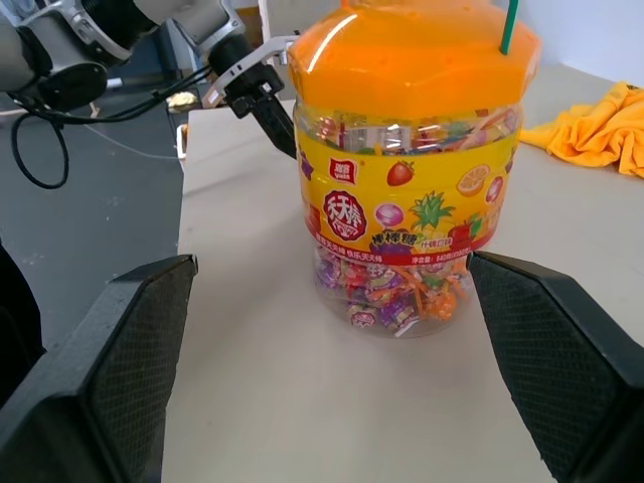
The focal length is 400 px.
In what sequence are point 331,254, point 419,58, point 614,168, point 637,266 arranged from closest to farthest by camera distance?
point 419,58
point 331,254
point 637,266
point 614,168

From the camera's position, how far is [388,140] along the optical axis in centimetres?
20.4

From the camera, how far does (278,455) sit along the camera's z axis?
23.7 centimetres

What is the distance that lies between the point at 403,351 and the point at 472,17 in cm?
21.9

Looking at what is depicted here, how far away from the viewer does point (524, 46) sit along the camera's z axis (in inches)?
7.90

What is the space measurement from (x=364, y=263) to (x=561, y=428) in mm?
191

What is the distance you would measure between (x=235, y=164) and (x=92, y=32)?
0.234 metres

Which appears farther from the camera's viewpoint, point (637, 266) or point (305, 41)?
point (637, 266)

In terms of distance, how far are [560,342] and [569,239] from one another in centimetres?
37.3

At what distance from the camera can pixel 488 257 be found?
9.4 centimetres

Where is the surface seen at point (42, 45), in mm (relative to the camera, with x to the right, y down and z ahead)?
(-223, -158, 322)

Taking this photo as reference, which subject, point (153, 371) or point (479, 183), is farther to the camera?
point (479, 183)

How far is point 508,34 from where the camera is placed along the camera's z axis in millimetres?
186

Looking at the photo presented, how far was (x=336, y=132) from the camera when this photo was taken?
0.711 ft

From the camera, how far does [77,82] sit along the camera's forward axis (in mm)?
348

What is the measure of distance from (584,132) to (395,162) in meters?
0.423

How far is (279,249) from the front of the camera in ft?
1.280

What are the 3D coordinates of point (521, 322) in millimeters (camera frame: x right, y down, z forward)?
(41, 16, 78)

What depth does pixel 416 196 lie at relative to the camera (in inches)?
8.66

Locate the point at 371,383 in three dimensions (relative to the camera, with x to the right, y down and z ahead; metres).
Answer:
(0.039, 0.101, 0.276)

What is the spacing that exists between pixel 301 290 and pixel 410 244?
0.135 m

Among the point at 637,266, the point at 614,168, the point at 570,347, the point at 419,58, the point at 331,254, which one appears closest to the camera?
the point at 570,347
